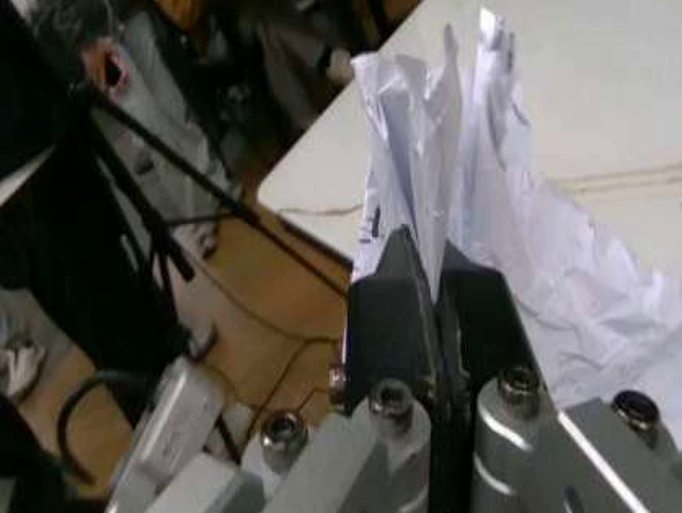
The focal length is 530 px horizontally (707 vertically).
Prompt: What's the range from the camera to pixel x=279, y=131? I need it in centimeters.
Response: around 245.9 cm

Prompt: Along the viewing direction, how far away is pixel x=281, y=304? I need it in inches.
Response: around 76.9 in

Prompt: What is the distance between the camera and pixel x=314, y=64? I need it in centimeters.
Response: around 221.3 cm

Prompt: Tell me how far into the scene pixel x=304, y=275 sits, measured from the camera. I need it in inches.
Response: around 78.1 in

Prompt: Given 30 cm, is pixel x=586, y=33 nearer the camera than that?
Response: no

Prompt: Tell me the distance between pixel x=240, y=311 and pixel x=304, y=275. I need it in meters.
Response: around 0.284 m

